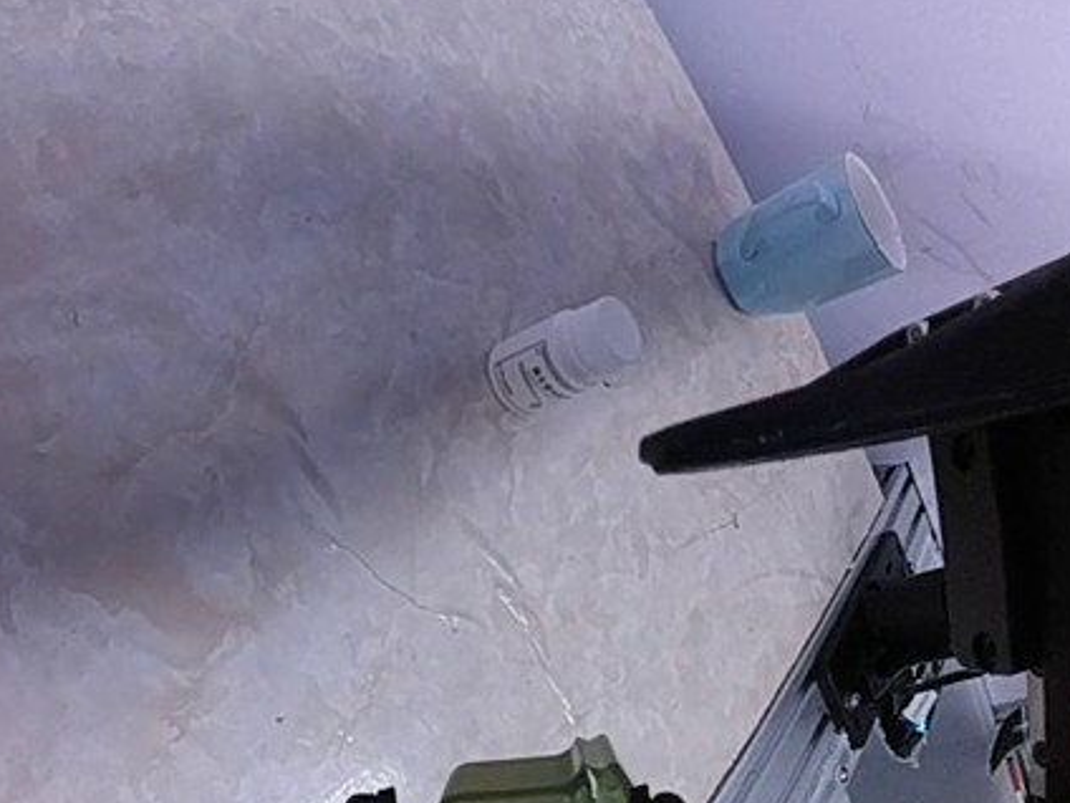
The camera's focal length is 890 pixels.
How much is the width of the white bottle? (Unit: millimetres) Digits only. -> 31
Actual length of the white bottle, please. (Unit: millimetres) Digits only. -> 65
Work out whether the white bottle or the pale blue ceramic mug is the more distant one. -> pale blue ceramic mug
